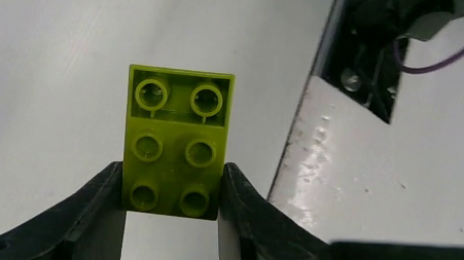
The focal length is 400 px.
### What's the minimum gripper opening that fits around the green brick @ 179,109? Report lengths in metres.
0.031 metres

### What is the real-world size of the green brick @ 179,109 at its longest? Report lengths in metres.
0.045 metres

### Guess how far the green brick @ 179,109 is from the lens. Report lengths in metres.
0.125 metres

